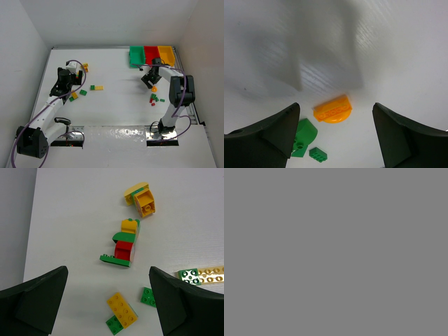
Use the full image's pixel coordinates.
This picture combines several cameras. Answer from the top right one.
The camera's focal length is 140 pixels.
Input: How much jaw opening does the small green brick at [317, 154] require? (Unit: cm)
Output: 1.8 cm
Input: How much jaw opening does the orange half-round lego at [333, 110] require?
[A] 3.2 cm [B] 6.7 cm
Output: [A]
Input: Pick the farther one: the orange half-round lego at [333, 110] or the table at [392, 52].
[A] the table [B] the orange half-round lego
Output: [B]
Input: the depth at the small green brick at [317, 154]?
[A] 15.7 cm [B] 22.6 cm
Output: [B]
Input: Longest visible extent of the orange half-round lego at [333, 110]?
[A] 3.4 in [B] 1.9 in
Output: [B]
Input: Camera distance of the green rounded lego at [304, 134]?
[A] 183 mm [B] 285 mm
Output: [A]
